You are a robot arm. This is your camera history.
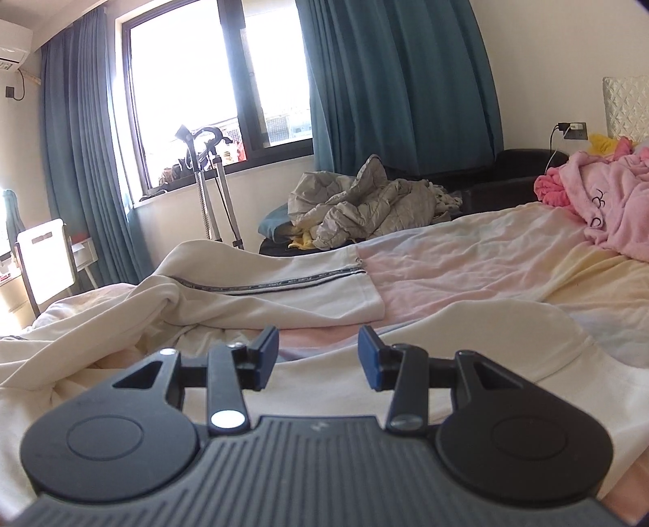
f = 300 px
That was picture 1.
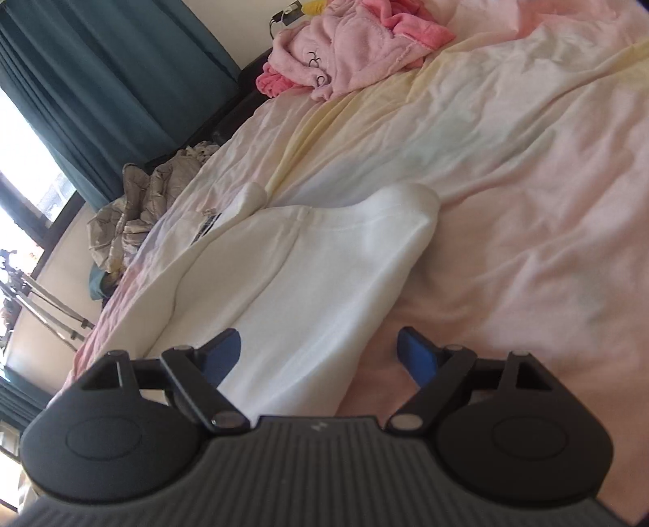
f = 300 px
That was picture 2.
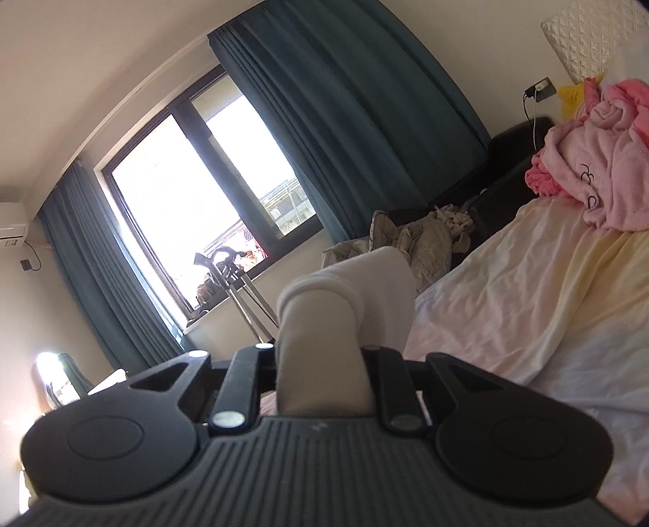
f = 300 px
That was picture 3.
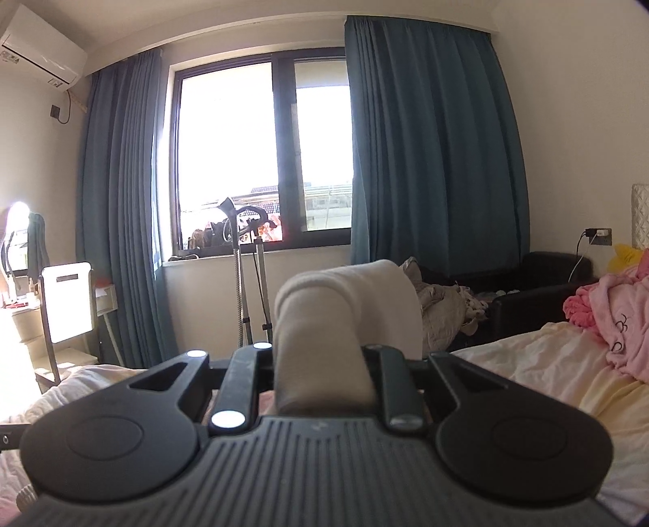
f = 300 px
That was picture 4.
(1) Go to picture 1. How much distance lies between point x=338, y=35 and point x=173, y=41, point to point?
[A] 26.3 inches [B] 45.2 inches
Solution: B
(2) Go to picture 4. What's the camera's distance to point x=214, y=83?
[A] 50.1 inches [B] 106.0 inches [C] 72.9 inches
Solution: C
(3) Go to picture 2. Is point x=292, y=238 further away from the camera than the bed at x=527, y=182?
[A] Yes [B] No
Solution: A
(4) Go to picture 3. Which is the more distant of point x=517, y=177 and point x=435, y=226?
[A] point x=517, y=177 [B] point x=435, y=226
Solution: B
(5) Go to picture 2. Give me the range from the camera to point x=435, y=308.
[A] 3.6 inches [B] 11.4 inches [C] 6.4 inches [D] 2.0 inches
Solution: C
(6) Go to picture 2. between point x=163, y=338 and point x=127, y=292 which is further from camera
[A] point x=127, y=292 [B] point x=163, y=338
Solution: A
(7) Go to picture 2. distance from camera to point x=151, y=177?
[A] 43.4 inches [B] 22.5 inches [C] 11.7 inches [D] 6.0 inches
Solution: A
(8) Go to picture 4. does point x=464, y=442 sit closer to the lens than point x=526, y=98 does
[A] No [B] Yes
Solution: B
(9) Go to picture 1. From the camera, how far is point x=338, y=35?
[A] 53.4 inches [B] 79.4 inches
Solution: A
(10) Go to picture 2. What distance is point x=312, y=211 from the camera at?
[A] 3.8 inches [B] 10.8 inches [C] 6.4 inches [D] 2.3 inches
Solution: B
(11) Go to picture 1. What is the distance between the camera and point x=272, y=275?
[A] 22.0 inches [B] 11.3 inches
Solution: A
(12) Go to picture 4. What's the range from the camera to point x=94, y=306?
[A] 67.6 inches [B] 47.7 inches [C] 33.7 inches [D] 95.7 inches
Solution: B
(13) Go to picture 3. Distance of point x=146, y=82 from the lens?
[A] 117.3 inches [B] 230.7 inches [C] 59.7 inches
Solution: C
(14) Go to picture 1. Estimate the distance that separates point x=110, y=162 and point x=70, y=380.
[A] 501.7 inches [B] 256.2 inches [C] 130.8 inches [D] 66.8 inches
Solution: D
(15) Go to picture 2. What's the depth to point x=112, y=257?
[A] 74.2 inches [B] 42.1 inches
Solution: B
